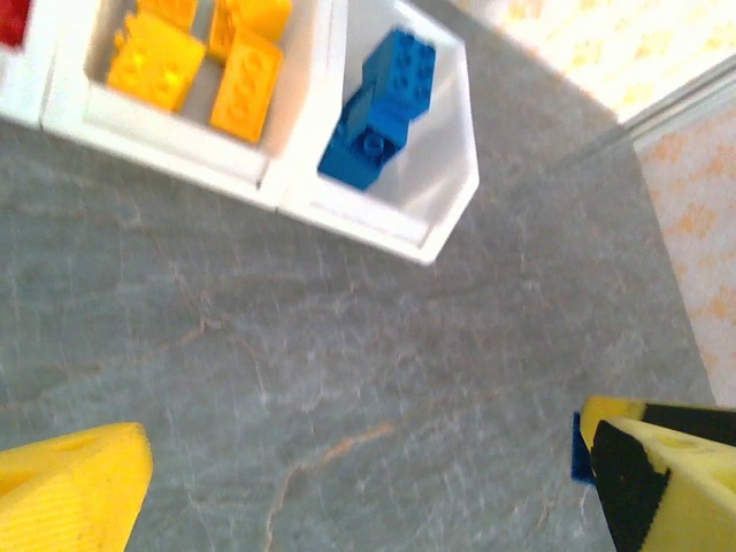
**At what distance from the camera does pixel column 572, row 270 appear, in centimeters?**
49.3

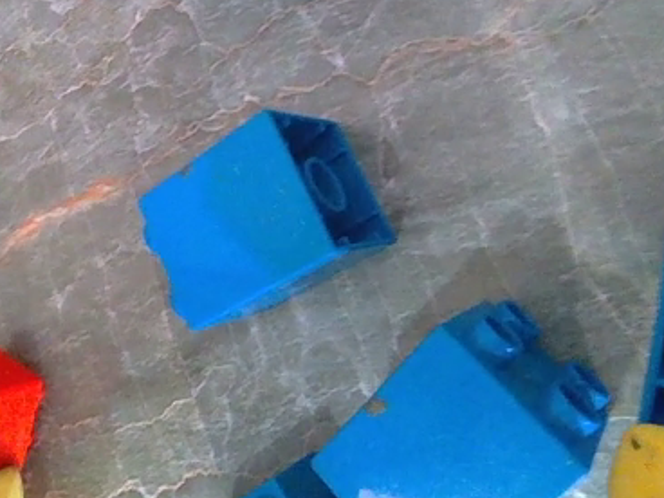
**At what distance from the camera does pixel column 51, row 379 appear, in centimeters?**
21.1

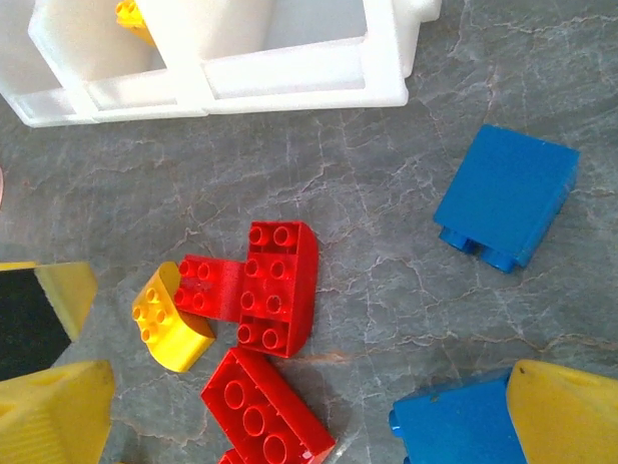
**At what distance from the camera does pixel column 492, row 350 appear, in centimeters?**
15.1

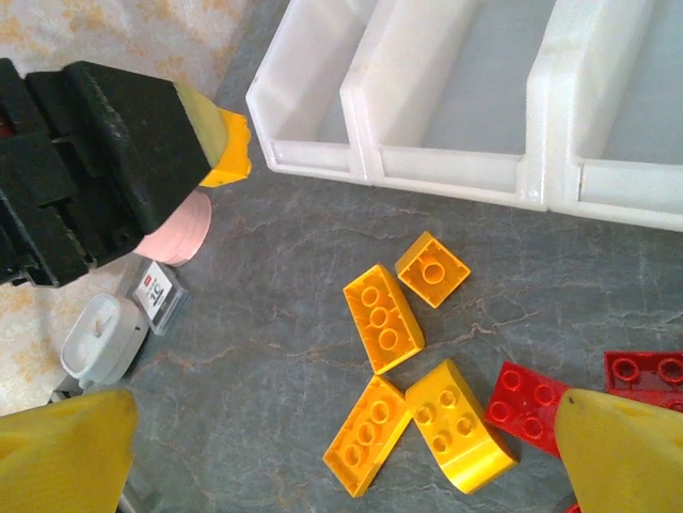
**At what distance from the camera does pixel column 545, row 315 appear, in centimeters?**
22.4

